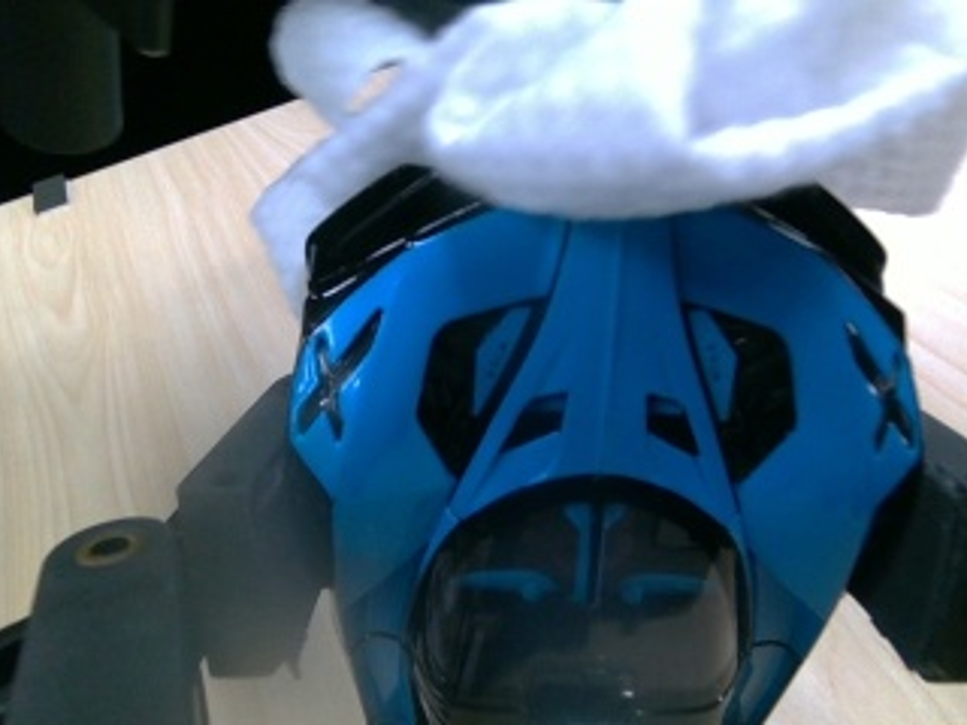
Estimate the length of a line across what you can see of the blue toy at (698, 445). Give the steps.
Real size ≈ 6.9 cm
Opposite edges: (291, 445), (923, 445)
Size in the image = 923 − 291 = 632 px
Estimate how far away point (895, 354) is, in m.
0.068
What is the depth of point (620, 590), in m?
0.068
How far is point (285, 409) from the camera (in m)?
0.081
